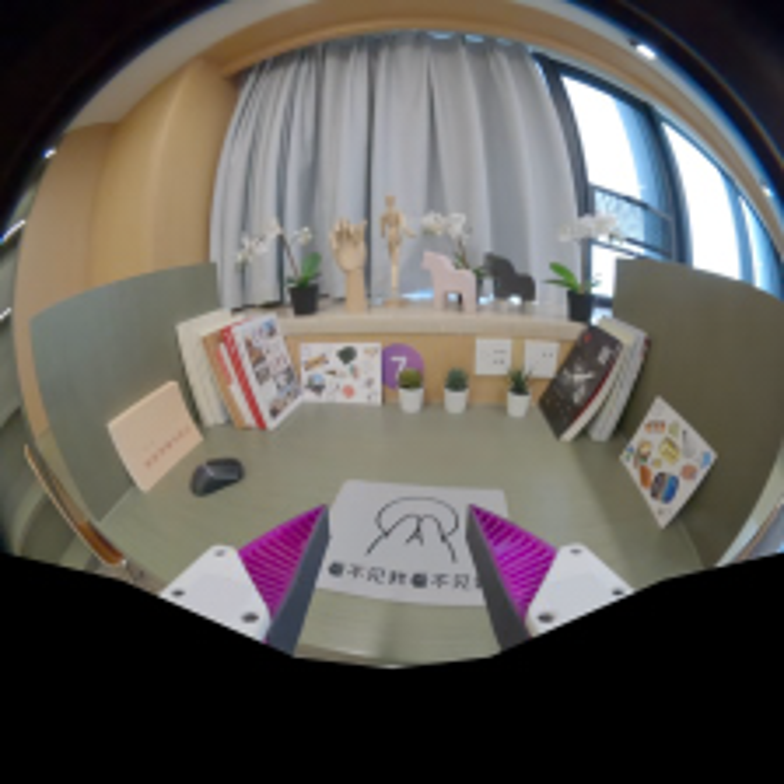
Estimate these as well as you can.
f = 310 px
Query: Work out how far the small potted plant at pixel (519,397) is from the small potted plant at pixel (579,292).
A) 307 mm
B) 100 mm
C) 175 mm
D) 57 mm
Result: A)
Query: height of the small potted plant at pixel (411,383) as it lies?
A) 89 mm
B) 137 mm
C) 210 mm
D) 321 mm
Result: A)
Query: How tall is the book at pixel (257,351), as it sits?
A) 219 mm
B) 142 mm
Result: A)
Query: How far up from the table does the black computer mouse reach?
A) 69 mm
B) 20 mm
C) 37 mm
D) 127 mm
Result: C)
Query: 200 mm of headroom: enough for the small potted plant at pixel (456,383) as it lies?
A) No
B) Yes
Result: B)
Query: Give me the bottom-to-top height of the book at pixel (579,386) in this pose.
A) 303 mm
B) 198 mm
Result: B)
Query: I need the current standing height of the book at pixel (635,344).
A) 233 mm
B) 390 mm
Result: A)
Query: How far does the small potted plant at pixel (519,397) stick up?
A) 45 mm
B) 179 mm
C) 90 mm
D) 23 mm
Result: C)
